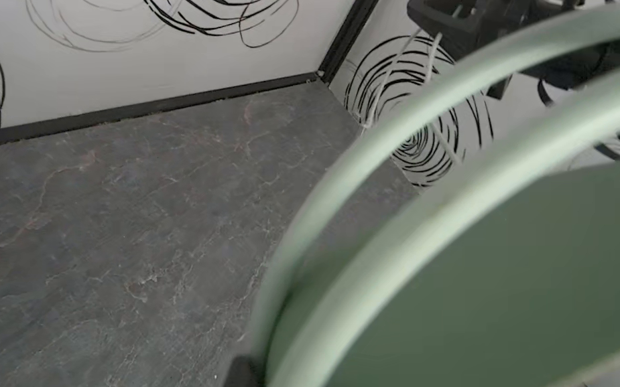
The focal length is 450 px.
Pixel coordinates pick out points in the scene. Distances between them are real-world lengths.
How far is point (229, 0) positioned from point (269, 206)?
29.6cm

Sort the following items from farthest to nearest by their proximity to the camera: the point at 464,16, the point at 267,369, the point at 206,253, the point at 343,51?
the point at 343,51 → the point at 206,253 → the point at 464,16 → the point at 267,369

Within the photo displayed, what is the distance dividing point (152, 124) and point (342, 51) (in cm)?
44.3

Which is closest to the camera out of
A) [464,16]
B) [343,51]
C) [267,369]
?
[267,369]

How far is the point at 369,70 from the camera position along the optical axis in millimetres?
903

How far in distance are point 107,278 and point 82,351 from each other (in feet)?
0.238

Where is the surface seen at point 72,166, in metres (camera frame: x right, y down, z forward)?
(-0.300, -0.032, 0.540)

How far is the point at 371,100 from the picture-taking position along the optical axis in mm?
921

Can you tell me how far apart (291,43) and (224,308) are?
1.581 feet

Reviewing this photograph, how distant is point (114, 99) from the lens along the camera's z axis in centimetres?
64.3

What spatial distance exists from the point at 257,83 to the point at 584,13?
2.552ft

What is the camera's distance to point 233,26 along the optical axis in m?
0.688

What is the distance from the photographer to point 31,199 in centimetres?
49.5

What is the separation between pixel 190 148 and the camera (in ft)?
2.114

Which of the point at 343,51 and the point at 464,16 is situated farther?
the point at 343,51

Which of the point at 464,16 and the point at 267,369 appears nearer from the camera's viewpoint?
the point at 267,369

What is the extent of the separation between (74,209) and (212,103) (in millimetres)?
285

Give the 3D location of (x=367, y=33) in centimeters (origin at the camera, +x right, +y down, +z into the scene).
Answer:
(11.4, -30.4, 88.1)

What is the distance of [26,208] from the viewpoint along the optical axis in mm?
487

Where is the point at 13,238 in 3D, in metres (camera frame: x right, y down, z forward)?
(-0.319, 0.044, 0.464)

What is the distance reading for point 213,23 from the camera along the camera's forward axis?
25.84 inches

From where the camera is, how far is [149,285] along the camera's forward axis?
508 millimetres
